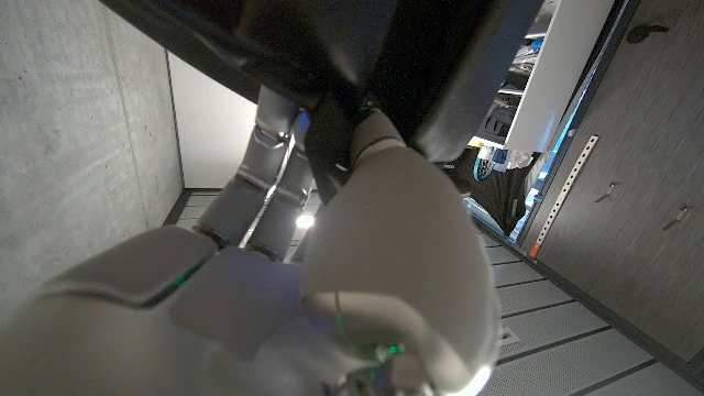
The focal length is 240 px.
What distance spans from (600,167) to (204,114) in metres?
2.912

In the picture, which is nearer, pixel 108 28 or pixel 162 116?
pixel 108 28

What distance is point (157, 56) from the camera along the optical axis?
5.368ft

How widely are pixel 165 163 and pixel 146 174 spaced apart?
33.8 centimetres

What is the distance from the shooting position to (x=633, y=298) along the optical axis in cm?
148.0

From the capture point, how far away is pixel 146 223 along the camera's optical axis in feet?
4.781

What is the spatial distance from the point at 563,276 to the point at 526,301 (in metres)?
0.459

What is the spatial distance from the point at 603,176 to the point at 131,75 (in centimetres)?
285.1

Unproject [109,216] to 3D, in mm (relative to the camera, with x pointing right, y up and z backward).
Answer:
(-1064, -51, -1090)

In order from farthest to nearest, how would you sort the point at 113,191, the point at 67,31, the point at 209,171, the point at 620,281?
the point at 209,171 → the point at 620,281 → the point at 113,191 → the point at 67,31

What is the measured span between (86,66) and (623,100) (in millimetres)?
2748

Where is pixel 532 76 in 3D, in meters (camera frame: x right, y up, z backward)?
(1.158, 0.734, -1.520)

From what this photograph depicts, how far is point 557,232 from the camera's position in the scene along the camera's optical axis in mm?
1837

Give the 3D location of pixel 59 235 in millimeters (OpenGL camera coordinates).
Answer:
(-969, -100, -822)

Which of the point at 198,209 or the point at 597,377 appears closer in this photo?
the point at 597,377

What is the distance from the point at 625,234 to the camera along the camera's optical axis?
1494 millimetres

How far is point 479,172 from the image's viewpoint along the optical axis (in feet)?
6.798

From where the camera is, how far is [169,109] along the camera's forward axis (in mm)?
1867

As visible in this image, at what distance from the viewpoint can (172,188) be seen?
6.263 feet

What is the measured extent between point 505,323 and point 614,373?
0.511 meters

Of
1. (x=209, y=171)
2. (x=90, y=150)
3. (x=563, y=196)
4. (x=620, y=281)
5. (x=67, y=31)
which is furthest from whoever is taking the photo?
(x=209, y=171)

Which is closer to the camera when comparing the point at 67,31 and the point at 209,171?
the point at 67,31

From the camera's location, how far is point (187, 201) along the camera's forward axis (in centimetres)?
202.7
